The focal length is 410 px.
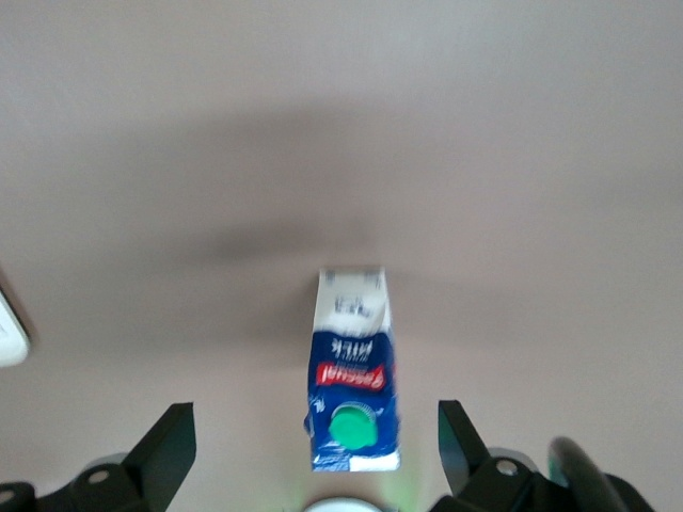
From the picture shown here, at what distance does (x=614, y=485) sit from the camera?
0.095m

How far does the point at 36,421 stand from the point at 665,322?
856 mm

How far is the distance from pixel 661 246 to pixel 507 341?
201 millimetres

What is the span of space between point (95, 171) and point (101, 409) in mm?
345

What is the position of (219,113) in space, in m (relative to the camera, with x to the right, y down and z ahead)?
(-0.125, -0.145, 0.413)

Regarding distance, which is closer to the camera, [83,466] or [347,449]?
[347,449]

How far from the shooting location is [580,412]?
0.562 m

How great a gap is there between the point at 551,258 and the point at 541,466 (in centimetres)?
34.3

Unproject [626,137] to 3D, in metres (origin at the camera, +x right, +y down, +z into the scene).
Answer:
(0.286, -0.122, 0.413)

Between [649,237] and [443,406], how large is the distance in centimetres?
44.7

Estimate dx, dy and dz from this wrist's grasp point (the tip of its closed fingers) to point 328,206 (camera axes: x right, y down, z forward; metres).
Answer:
(-0.006, -0.116, 0.287)

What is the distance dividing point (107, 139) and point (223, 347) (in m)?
0.276

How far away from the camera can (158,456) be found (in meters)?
0.118

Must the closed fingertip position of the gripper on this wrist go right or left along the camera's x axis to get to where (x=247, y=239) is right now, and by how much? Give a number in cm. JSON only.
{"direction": "left", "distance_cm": 9.9}

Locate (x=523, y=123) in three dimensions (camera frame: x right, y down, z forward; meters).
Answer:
(0.179, -0.135, 0.410)

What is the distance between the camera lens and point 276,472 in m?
0.624

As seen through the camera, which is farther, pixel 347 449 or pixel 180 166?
pixel 180 166

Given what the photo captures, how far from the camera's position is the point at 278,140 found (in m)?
0.423

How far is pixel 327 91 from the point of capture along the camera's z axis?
0.402m

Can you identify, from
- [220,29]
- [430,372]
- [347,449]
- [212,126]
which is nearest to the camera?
[347,449]

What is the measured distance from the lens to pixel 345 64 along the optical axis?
1.287 ft

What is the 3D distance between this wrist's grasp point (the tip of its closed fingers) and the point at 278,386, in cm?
41.5

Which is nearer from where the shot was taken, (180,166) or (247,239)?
(180,166)

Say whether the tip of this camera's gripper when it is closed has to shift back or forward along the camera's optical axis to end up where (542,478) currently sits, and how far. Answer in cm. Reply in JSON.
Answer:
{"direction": "back", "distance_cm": 5.9}

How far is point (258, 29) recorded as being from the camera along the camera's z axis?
38.1cm

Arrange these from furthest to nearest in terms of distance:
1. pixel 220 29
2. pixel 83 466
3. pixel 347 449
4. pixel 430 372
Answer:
pixel 83 466
pixel 430 372
pixel 220 29
pixel 347 449

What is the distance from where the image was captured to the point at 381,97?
40.4 cm
